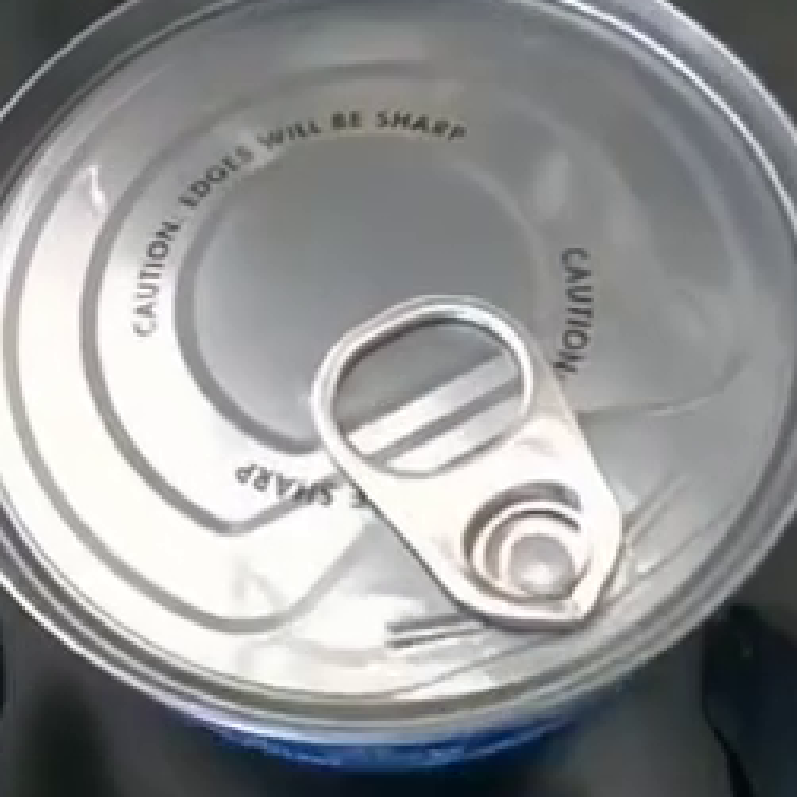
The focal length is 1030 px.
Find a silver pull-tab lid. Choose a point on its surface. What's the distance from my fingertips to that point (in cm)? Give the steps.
Where the fingertips would meet: at (371, 650), depth ≈ 11.0 cm
Silver pull-tab lid: at (382, 334), depth ≈ 10.3 cm
Forward = object depth − fingertip depth = 10.3 − 11.0 = -0.7 cm
Right of the fingertips ≈ 0.1 cm
Down from the fingertips ≈ -3.3 cm
Straight-line distance = √(forward² + right² + down²) = √((-0.7)² + 0.1² + (-3.3)²) = 3.4 cm
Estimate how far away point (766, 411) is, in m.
0.098
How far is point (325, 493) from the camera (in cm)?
10.1
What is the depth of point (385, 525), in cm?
9.9
